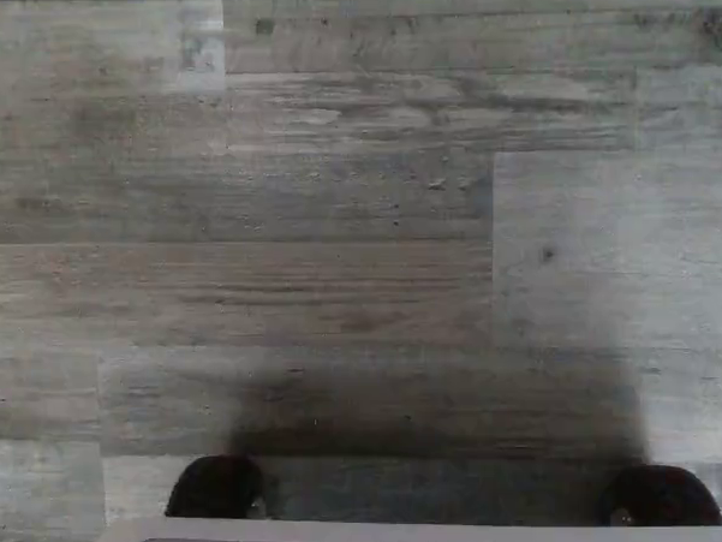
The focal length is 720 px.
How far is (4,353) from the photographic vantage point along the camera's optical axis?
2.400 ft

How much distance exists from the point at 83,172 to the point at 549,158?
442 mm

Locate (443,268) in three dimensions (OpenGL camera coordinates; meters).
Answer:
(0.079, 0.002, -0.686)

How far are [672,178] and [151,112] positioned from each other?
0.486m

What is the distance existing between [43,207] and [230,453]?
30.2 cm

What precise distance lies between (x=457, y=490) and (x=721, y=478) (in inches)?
9.83

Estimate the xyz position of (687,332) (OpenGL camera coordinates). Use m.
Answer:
(0.303, -0.057, -0.673)

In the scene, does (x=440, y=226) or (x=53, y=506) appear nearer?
(x=440, y=226)

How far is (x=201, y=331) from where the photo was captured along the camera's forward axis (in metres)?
0.713

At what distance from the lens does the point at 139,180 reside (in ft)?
2.303

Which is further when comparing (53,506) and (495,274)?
(53,506)

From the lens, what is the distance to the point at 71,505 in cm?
74.4

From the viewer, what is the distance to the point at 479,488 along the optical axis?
2.317 feet

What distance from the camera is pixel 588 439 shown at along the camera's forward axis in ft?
2.268

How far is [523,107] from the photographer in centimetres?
66.6

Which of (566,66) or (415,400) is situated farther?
(415,400)

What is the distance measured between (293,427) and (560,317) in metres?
0.280

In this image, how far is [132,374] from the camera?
723 millimetres

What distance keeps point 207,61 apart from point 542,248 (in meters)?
0.358

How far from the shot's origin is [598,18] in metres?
0.653

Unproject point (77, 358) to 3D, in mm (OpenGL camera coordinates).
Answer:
(-282, -87, -726)
